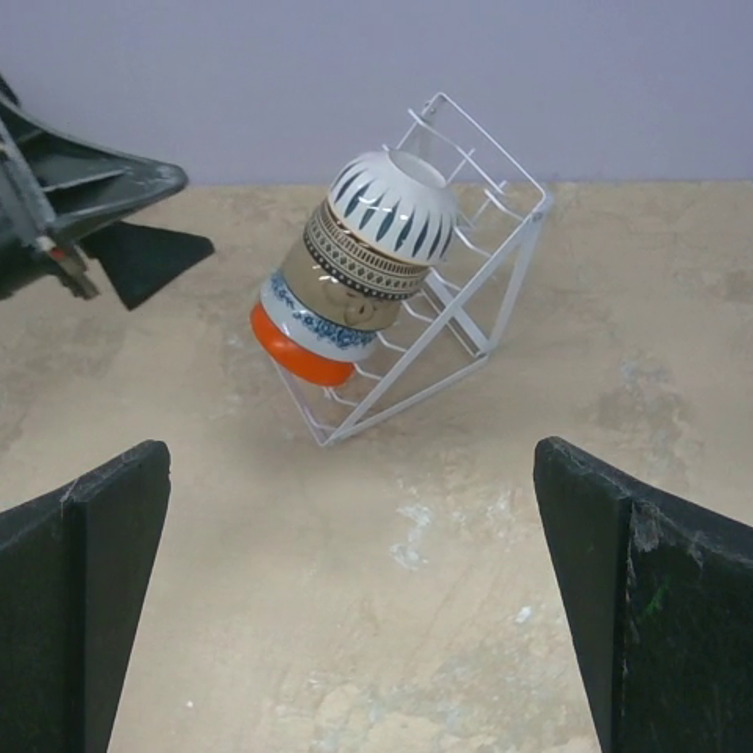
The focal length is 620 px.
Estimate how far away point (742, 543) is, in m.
0.08
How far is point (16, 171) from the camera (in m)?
0.33
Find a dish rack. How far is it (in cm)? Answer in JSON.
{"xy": [449, 312], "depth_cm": 52.7}
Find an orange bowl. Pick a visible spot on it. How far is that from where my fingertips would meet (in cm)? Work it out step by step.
Where the fingertips would meet: pixel (349, 450), depth ≈ 15.0 cm
Orange bowl: pixel (323, 372), depth ≈ 54.5 cm
Ahead = object depth − fingertip depth = 54.5 − 15.0 = 39.5 cm
Right of the fingertips ≈ -2.5 cm
Down from the fingertips ≈ -2.7 cm
Total distance = √(ahead² + right² + down²) = √(39.5² + (-2.5)² + (-2.7)²) = 39.7 cm
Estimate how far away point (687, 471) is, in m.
0.55
